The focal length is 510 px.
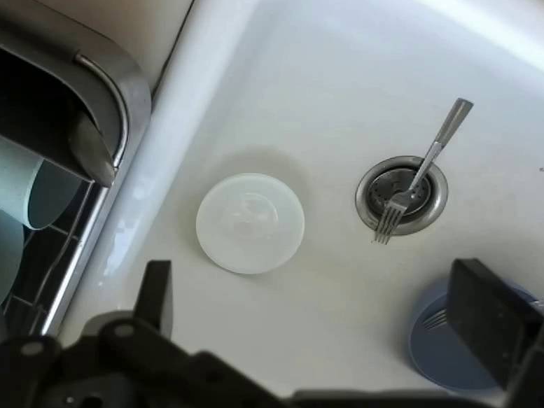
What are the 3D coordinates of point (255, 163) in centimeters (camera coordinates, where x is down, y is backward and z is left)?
(-5.1, -65.4, 2.2)

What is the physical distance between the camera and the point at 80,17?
0.392 m

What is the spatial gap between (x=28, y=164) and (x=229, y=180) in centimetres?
32.2

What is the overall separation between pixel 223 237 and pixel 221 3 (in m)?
0.328

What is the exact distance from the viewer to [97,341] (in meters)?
0.108

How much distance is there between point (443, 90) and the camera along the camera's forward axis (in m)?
0.625

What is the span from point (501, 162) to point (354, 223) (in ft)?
0.619

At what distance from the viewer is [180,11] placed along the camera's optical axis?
40.0cm

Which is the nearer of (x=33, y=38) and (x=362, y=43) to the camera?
(x=33, y=38)

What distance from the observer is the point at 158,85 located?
0.423 metres

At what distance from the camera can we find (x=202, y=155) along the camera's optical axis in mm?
640

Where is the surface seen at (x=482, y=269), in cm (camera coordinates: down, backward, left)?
(1.9, -15.4, -6.0)

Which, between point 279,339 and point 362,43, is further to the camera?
point 279,339

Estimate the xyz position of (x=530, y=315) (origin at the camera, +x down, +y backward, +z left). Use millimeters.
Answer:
(28, -134, -63)

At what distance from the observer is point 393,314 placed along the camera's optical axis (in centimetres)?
75.1

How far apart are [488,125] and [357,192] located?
16.9cm

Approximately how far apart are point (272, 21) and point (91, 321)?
38.4 cm

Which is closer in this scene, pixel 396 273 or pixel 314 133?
pixel 314 133

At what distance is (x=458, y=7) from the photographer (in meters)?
0.484

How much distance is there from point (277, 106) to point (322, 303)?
0.287m

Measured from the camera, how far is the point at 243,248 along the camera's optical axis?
668 mm

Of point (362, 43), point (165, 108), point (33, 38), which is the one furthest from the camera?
point (362, 43)

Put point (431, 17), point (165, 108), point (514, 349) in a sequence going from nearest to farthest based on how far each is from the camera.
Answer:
point (514, 349) < point (165, 108) < point (431, 17)
